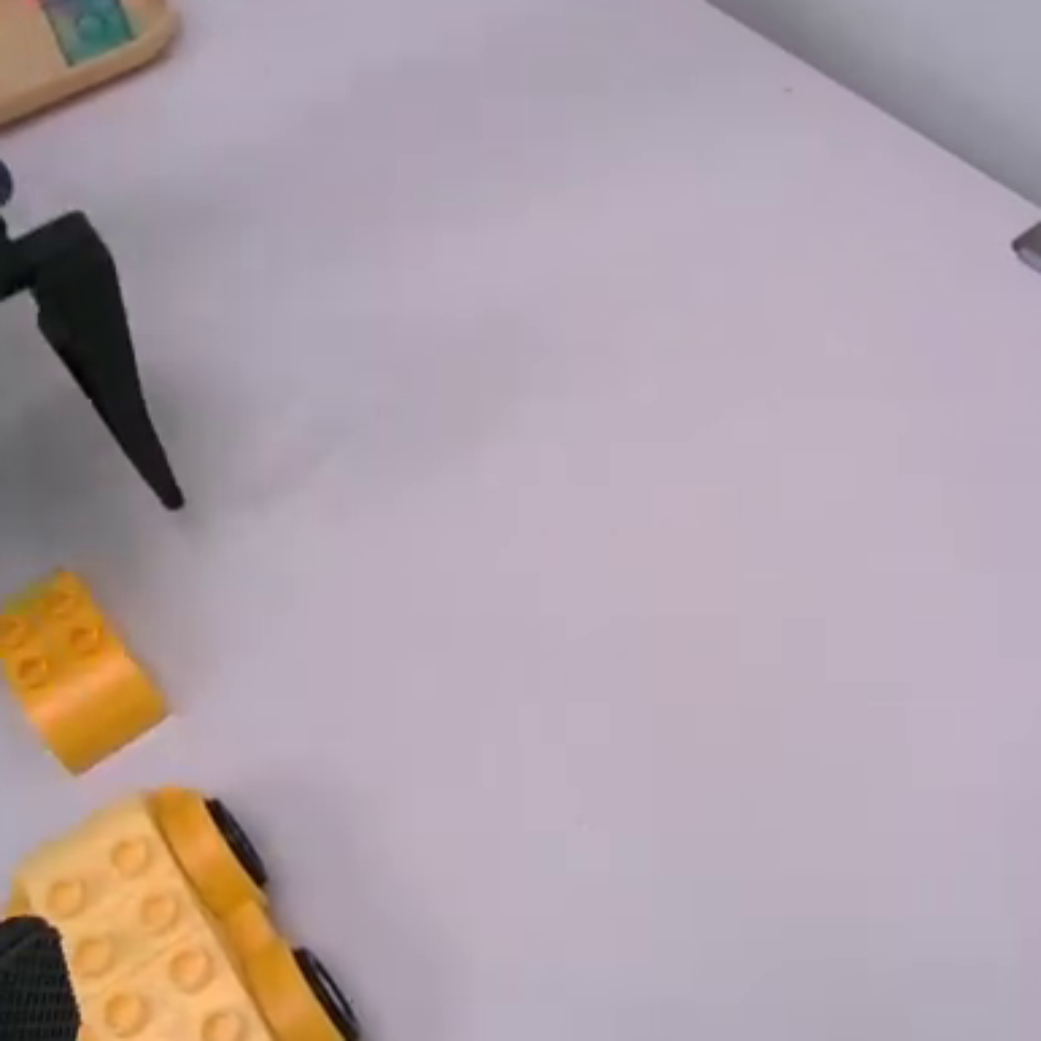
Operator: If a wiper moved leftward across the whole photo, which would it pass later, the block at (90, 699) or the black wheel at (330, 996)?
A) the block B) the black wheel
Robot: A
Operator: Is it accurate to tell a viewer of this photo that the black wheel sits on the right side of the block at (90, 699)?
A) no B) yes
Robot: B
